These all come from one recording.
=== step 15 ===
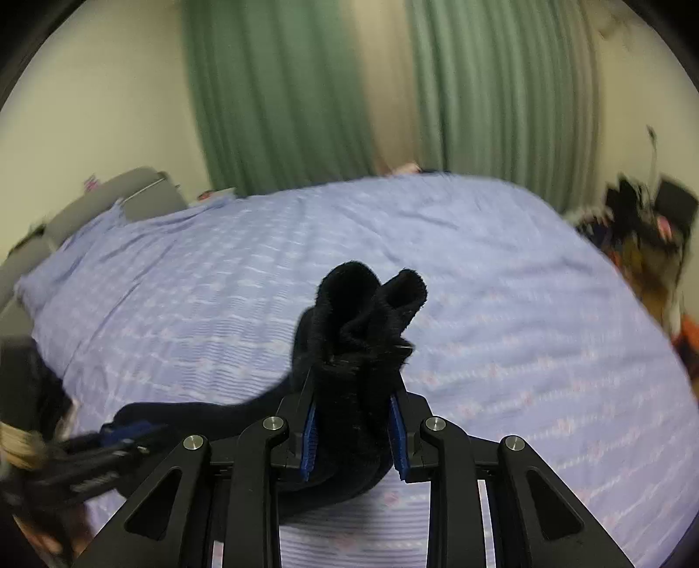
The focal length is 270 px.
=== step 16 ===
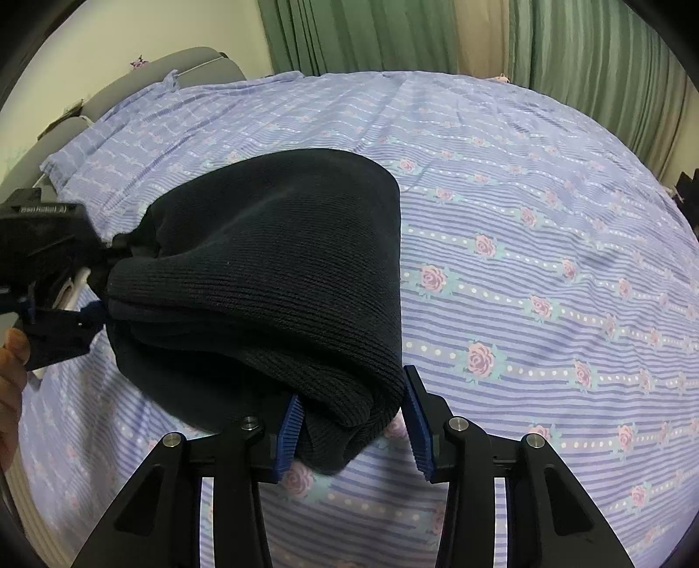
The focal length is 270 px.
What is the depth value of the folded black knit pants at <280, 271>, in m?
0.09
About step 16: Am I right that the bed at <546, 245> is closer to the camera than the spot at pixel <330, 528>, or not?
no
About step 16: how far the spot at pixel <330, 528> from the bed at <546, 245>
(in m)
0.27
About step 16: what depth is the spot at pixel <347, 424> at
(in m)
0.09
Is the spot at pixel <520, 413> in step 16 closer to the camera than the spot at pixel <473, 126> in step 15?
yes
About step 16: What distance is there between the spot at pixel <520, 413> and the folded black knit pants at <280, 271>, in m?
0.15
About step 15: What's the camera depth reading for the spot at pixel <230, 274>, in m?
0.57
